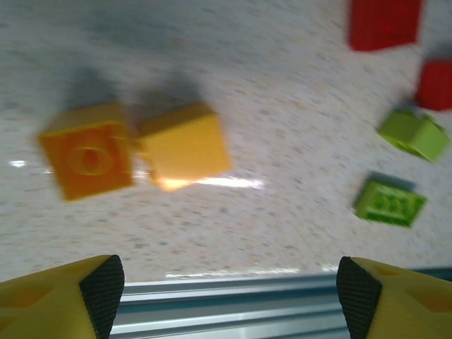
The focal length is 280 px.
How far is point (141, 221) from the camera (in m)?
0.179
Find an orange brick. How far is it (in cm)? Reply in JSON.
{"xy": [85, 144], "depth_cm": 11.1}
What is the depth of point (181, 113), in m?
0.149
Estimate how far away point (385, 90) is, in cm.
19.2
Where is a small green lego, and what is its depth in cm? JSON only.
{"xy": [417, 135], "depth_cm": 17.8}
